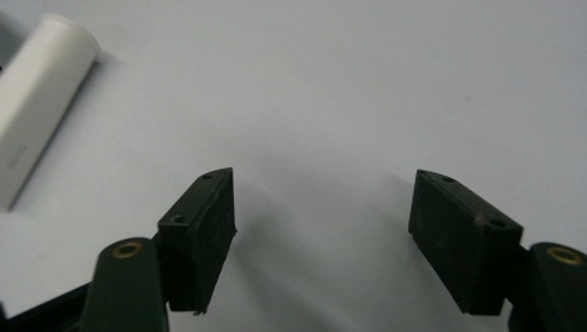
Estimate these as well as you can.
1. Find the tube. Give the pixel, then the depth in m. It may not be in the frame, in which case answer 'NOT_FOUND'.
(39, 97), 0.126 m
